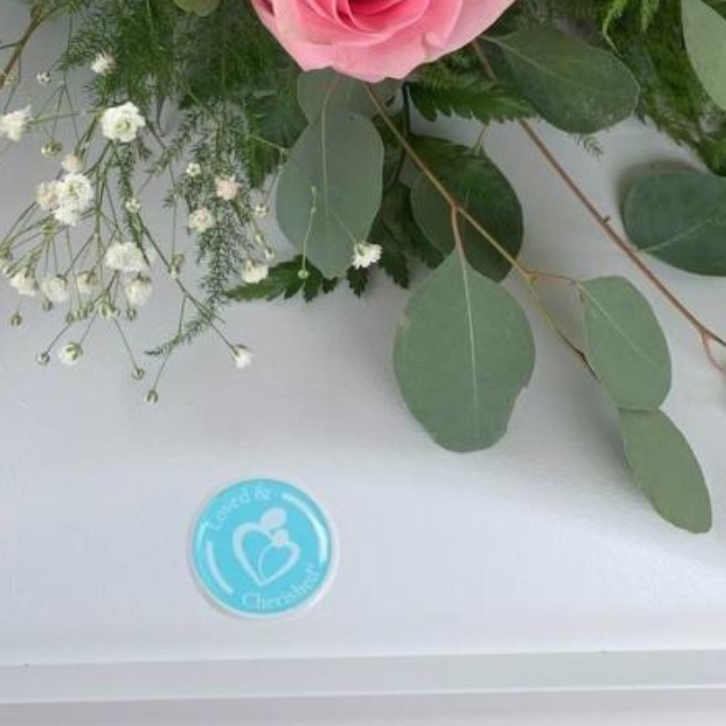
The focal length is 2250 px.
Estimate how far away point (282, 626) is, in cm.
61.4
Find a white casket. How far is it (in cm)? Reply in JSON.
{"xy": [268, 606], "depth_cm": 61.3}
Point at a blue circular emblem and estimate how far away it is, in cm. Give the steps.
Position in the image: (261, 548)
Opposite edges: (192, 553), (334, 545)
Size in pixels = sqrt((334 - 192)^2 + (553 - 545)^2) = 142 px
Physical size ≈ 3.9 cm
Distance = focal length * physical size / size in pixels = 2250 * 3.9 / 142 = 61.8 cm
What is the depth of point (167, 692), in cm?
61.7
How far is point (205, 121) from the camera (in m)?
0.616
